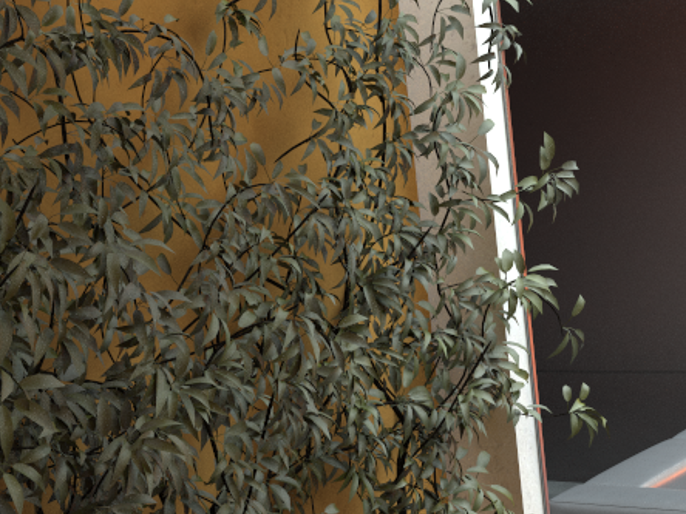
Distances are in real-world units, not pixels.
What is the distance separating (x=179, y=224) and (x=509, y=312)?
99 cm

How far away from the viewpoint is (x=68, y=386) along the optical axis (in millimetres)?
2498

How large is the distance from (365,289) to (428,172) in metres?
0.76

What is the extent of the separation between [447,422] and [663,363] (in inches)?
155

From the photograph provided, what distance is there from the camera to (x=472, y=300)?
12.4 ft

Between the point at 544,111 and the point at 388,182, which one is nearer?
the point at 388,182

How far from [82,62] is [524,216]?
16.8 ft

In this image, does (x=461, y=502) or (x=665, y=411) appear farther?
(x=665, y=411)

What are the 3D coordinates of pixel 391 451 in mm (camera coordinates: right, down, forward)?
(136, 553, 3928)

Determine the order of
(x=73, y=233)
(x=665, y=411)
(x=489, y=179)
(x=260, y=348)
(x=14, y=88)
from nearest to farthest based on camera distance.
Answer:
1. (x=73, y=233)
2. (x=14, y=88)
3. (x=260, y=348)
4. (x=489, y=179)
5. (x=665, y=411)

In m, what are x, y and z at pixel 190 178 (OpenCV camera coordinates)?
(-0.37, -0.19, 3.30)

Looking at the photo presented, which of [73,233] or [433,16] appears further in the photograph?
[433,16]

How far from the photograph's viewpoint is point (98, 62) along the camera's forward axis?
107 inches

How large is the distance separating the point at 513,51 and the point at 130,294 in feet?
17.4

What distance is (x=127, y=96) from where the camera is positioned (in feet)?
10.3

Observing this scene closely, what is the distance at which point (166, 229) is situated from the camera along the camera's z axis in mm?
3031

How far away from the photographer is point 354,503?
377cm

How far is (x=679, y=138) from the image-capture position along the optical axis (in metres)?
6.96

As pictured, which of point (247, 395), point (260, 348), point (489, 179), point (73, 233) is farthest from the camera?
point (489, 179)

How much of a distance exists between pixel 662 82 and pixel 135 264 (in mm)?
4778

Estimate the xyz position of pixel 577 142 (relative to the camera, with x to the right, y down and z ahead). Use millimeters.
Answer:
(1228, -603, 7283)

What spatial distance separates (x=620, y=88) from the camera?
280 inches

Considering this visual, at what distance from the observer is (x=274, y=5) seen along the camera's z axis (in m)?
3.37
